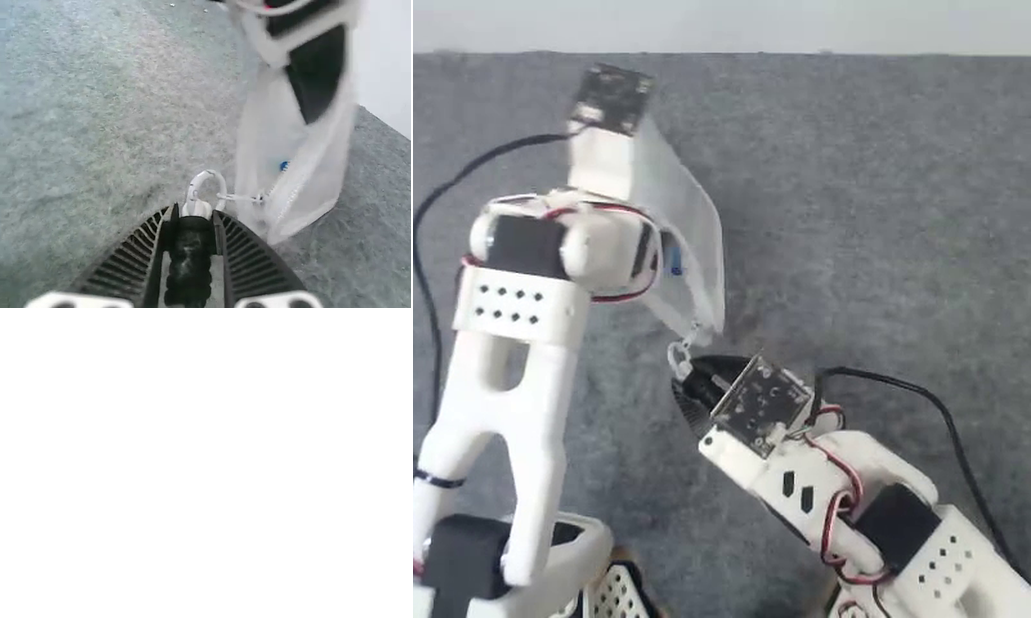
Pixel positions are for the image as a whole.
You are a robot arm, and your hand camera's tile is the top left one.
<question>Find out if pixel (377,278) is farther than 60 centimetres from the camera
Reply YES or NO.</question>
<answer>NO</answer>
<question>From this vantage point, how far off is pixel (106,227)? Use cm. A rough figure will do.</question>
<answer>24 centimetres</answer>
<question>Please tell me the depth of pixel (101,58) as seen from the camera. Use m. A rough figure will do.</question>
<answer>0.40 metres</answer>
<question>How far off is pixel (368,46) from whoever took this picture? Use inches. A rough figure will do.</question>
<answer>17 inches</answer>
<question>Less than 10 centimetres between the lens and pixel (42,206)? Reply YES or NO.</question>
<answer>NO</answer>
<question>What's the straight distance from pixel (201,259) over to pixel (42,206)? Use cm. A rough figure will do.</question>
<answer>19 centimetres</answer>
